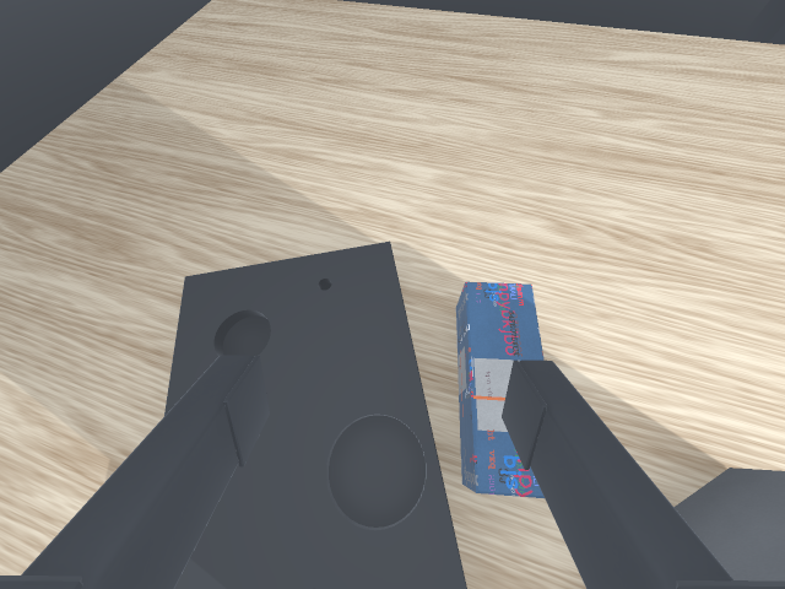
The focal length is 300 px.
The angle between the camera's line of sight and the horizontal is 63 degrees.
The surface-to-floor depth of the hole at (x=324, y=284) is 0.6 centimeters.
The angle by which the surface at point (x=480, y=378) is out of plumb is 90 degrees.
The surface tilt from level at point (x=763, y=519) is 90 degrees.
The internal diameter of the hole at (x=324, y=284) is 0.7 centimeters.
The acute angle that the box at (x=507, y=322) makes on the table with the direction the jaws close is 87 degrees.
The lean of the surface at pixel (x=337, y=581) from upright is 90 degrees.
